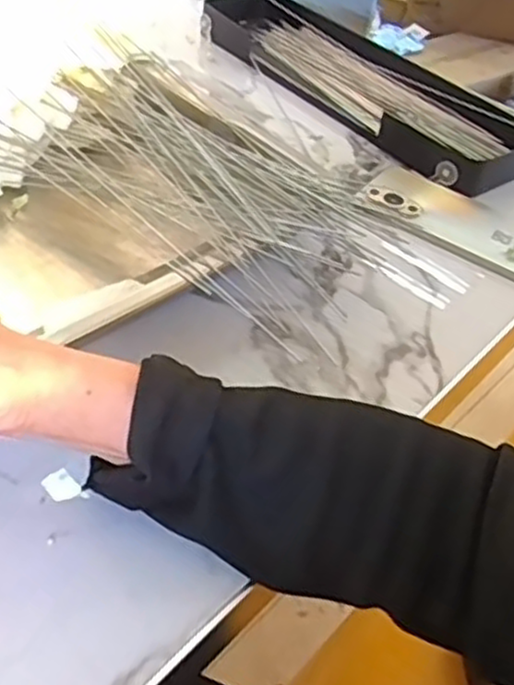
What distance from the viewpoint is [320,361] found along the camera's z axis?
46.1cm

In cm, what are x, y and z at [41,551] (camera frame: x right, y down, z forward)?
(-10.0, 9.6, 35.7)

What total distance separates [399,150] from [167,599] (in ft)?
1.490

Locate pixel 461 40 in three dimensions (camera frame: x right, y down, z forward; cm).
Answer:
(65.3, -96.1, 223.2)

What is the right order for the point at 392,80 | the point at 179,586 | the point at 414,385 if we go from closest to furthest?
1. the point at 179,586
2. the point at 414,385
3. the point at 392,80

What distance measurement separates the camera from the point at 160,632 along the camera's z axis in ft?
1.100

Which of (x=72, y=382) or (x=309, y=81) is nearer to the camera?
(x=72, y=382)

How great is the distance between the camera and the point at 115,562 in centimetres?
35.3

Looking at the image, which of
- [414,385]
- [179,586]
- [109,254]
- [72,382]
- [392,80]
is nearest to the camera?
[72,382]

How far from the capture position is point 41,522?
365 millimetres

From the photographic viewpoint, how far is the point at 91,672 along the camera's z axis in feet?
1.058

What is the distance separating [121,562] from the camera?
0.353 m

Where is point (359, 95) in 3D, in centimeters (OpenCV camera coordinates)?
(10.6, -25.6, 73.3)

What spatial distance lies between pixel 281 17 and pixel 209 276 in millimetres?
499

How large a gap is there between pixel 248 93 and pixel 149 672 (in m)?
0.550

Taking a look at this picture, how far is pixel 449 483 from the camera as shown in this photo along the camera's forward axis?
1.160 feet

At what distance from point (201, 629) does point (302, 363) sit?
0.562 ft

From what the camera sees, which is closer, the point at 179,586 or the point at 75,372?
the point at 75,372

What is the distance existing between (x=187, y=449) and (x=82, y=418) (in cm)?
4.7

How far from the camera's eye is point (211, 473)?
331 millimetres

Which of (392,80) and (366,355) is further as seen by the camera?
(392,80)

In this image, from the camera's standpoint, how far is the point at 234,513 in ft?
1.113

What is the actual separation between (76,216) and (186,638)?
0.311 metres
